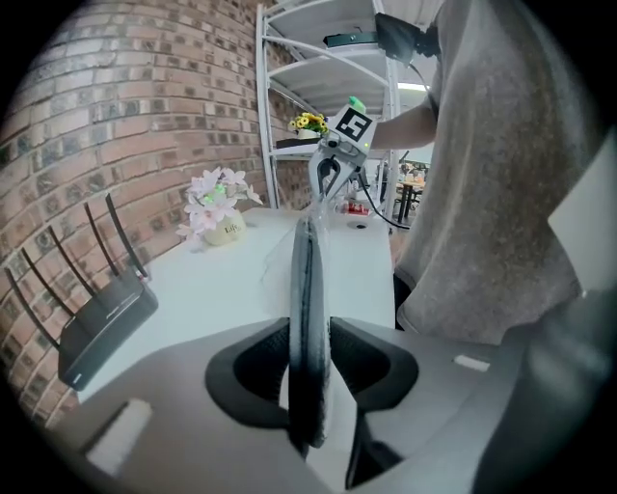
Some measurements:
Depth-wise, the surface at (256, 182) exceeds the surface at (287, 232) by 261 millimeters.
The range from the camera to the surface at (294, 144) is 620 millimeters.
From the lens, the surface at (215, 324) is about 174 millimeters away.
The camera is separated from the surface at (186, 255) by 336 millimeters.
